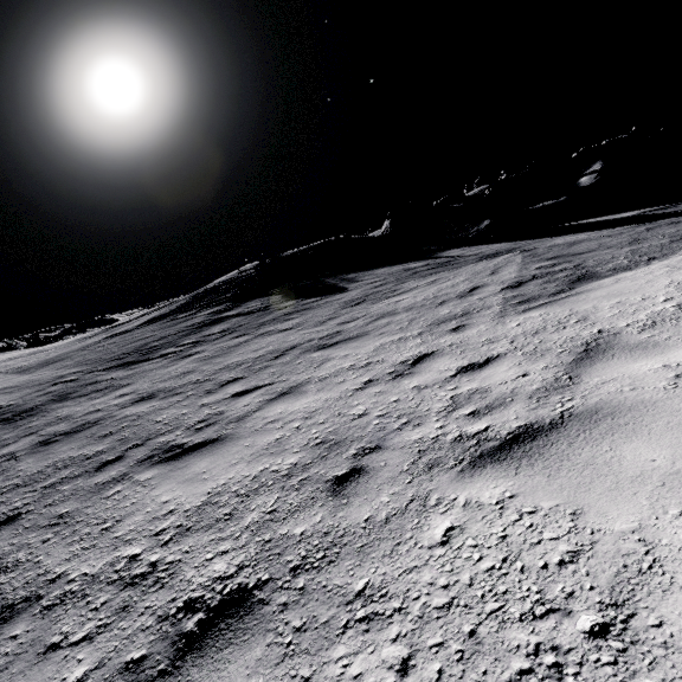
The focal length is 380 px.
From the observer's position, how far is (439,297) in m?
9.23

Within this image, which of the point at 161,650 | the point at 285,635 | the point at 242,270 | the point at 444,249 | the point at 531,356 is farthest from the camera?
the point at 242,270

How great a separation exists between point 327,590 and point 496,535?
1016mm

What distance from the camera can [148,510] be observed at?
374 cm

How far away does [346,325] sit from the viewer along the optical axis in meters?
9.89

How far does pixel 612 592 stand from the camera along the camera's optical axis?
5.09 ft

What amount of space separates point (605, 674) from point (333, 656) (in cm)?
113

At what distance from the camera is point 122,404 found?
27.0 feet

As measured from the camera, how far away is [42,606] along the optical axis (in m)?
2.81

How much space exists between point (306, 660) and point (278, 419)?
331 centimetres

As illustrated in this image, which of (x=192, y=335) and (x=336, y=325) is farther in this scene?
(x=192, y=335)

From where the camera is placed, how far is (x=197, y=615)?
227 cm

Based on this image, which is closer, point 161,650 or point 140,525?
point 161,650

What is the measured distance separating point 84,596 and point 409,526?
256cm

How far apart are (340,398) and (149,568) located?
2850mm

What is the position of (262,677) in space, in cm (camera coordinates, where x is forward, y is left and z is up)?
(179, 39, -167)

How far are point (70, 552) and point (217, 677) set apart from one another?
2541 mm

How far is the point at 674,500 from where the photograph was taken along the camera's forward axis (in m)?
1.83

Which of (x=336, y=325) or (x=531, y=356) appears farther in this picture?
(x=336, y=325)

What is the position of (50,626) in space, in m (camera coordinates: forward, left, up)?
(2.56, 2.09, -2.05)

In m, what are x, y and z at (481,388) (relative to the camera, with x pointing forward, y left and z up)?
(3.95, -1.44, -0.50)

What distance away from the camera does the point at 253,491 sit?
3.44 metres

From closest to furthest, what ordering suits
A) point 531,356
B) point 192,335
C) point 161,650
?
point 161,650 < point 531,356 < point 192,335
